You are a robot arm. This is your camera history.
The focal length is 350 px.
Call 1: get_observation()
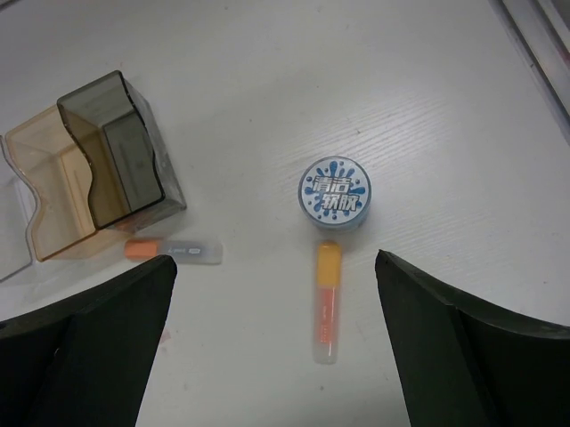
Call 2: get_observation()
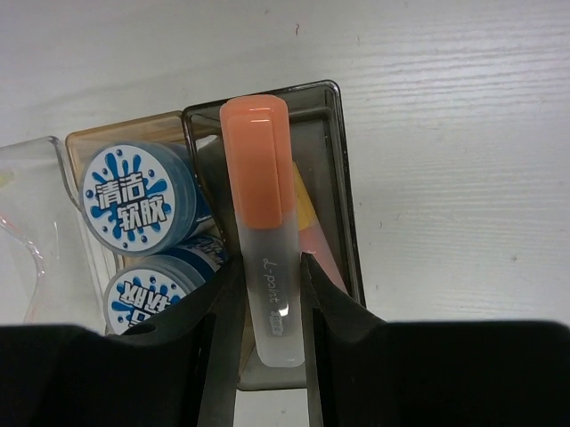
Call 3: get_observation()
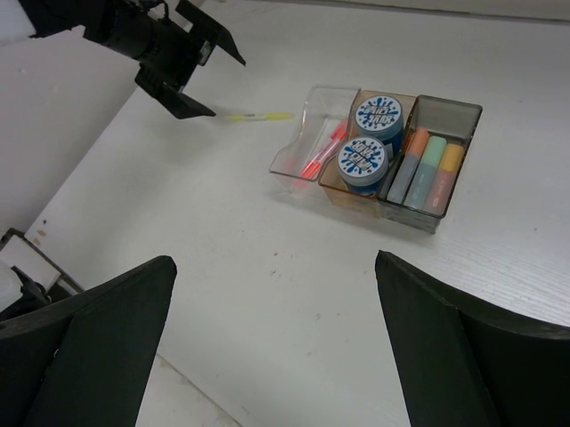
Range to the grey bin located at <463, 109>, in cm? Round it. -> The camera is 44cm from the grey bin located at <463, 109>.
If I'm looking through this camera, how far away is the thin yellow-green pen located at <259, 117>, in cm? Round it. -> Around 63cm.
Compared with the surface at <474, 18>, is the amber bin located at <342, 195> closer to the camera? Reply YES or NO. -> YES
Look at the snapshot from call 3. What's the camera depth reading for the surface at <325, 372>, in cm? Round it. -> It's about 42cm away.
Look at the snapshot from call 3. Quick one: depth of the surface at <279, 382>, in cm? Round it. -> It's roughly 43cm from the lens.
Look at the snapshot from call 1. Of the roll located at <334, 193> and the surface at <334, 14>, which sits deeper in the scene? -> The surface at <334, 14>.
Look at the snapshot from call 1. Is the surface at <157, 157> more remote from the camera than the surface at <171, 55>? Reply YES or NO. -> NO
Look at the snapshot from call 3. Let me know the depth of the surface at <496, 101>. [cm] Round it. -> Roughly 49cm.
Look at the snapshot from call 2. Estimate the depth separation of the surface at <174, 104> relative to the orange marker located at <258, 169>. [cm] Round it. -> 13cm farther.
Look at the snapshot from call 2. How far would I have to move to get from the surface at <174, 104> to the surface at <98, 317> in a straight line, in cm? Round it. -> It's about 19cm.
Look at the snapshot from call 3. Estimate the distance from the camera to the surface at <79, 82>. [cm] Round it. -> Approximately 75cm.
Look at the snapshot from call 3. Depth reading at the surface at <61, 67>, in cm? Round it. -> About 71cm from the camera.
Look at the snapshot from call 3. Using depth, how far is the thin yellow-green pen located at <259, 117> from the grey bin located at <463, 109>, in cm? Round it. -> Approximately 33cm.
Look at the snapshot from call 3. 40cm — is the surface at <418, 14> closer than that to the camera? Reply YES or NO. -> NO
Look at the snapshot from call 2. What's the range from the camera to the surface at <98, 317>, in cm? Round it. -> 30cm or so.
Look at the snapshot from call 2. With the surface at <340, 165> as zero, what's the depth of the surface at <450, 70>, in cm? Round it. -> Roughly 3cm farther from the camera.
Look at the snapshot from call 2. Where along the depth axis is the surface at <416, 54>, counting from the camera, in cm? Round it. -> That's 21cm.
